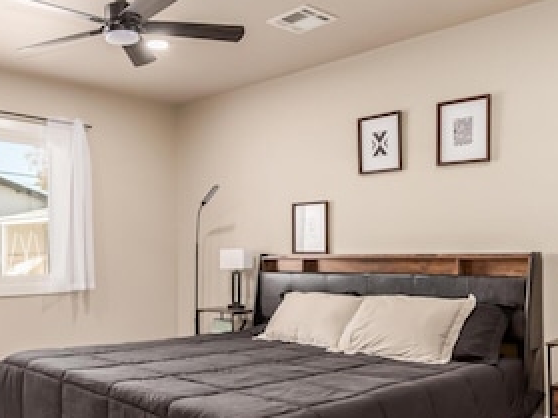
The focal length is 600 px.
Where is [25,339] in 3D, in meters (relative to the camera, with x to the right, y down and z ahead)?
(-2.16, 1.10, 4.76)

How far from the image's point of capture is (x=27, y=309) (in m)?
4.80

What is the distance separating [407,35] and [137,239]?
300 cm

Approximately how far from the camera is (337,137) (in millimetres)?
4918

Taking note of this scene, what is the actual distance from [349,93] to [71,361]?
9.87ft

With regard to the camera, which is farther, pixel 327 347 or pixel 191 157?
pixel 191 157

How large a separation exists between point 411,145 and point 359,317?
1393 mm

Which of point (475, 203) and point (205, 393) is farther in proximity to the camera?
point (475, 203)

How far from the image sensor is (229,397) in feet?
7.76

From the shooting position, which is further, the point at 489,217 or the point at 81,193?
the point at 81,193

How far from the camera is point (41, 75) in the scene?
4.98 metres

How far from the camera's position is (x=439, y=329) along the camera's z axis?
3.54 m

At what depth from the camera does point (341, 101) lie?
492cm

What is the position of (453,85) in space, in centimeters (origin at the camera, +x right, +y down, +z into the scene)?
(115, -82, 433)

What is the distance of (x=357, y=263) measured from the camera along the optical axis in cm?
464

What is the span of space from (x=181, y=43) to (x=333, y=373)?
265 cm

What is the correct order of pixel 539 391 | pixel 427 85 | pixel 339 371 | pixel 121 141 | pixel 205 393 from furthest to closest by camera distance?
pixel 121 141, pixel 427 85, pixel 539 391, pixel 339 371, pixel 205 393

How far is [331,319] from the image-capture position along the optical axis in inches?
155

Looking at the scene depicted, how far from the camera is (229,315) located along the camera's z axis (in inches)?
207

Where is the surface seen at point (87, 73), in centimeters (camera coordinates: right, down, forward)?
(-162, -113, 496)

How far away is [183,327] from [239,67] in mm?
2650

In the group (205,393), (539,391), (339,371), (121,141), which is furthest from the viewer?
(121,141)

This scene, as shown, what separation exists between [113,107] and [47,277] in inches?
68.6
